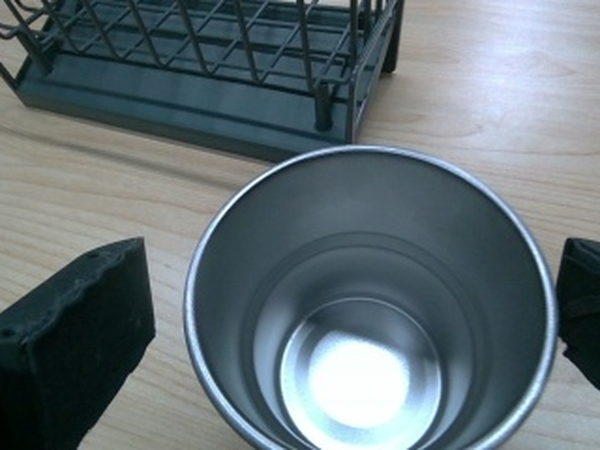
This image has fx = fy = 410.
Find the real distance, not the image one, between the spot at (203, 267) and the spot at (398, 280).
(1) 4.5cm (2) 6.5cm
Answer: (2)
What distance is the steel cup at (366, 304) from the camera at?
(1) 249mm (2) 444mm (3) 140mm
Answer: (3)
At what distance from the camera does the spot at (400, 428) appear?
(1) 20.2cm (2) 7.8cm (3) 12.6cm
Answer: (3)
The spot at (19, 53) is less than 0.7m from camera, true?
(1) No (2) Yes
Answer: (2)
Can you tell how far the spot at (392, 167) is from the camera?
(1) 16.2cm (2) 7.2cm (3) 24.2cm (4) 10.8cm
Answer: (4)
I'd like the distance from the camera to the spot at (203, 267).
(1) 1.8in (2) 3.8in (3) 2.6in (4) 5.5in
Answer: (2)
